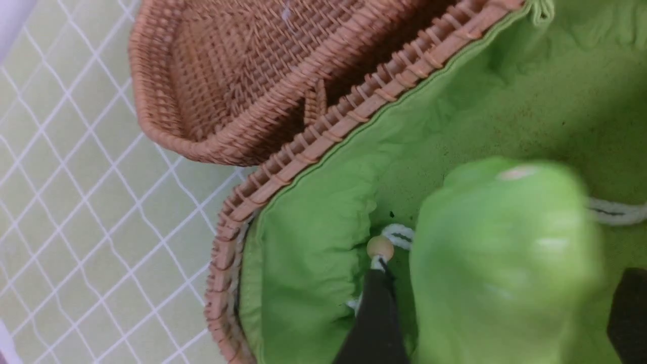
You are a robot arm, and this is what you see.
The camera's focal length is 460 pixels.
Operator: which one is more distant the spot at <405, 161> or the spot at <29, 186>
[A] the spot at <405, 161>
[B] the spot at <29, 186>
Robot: B
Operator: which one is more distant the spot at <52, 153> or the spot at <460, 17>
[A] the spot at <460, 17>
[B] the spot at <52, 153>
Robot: B
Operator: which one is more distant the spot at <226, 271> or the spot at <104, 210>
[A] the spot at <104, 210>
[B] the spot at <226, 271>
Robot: A
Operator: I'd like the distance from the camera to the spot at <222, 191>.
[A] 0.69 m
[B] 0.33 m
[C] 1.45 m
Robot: B
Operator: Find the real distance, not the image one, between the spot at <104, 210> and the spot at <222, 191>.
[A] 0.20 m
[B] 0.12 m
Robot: B
